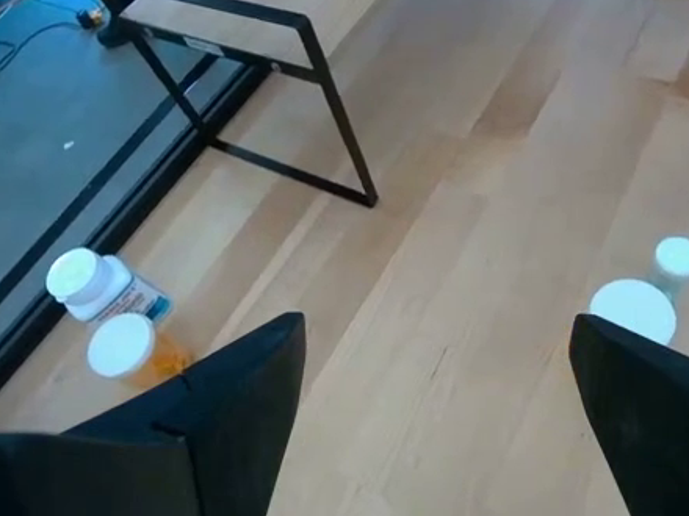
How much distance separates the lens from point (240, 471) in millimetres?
77

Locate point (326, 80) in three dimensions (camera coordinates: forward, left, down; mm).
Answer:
(322, 11, -112)

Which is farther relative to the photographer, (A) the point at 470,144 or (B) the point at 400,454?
(A) the point at 470,144

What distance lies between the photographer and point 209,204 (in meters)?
0.491

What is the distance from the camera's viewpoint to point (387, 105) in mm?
490

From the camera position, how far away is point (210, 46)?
36.5cm

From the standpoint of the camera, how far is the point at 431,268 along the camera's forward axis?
0.393m

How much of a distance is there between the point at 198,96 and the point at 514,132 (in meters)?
0.322

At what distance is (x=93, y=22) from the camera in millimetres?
2434

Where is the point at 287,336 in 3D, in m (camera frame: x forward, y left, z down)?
(0.095, 0.010, 0.015)

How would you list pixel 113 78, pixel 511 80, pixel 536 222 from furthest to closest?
pixel 113 78, pixel 511 80, pixel 536 222

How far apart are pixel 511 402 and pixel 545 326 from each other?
0.197 ft

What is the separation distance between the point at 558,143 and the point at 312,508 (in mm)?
342

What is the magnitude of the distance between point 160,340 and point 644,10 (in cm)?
52.3

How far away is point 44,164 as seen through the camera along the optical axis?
201.2cm

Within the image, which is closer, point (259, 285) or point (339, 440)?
point (339, 440)

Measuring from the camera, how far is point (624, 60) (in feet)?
1.443

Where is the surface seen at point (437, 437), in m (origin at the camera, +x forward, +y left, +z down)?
(0.332, -0.062, 0.119)

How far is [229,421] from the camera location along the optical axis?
0.073 meters

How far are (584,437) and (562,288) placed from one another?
10.4 centimetres

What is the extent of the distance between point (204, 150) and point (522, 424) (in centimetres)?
39.6

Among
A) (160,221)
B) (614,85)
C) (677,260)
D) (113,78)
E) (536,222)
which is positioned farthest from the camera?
(113,78)
